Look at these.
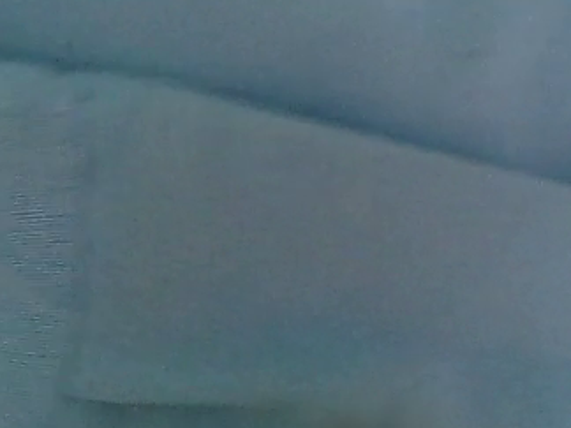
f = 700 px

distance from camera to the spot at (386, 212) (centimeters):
9.6
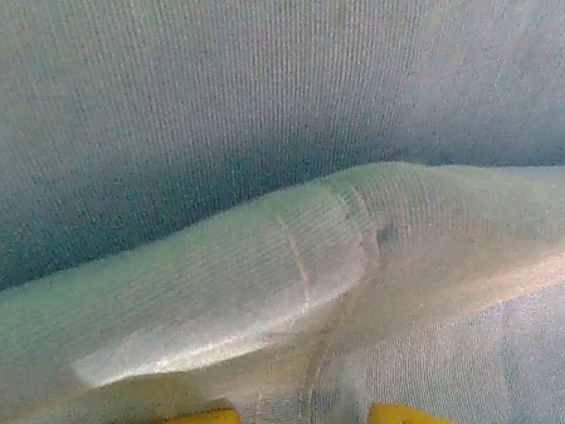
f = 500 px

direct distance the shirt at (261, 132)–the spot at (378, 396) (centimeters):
5.5
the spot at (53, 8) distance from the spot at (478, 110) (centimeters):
6.3
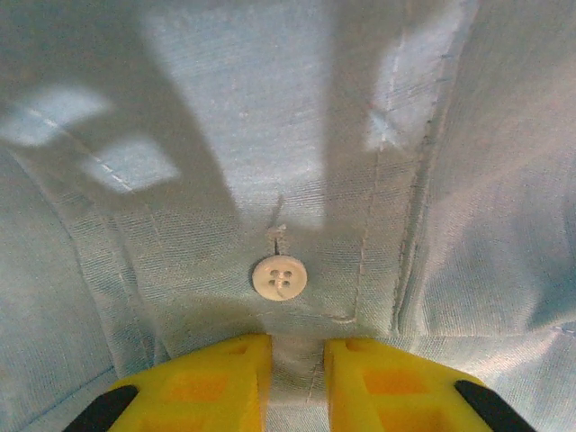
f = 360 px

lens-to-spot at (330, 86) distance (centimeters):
6.7
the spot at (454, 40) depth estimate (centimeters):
6.4
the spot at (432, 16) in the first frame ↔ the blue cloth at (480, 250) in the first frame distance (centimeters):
3.5
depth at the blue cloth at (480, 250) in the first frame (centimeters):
9.7
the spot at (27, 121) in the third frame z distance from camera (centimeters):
6.5
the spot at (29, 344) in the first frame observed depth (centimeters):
9.8
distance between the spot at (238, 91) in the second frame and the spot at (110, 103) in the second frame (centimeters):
1.8
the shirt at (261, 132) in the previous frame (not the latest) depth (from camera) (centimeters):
7.5
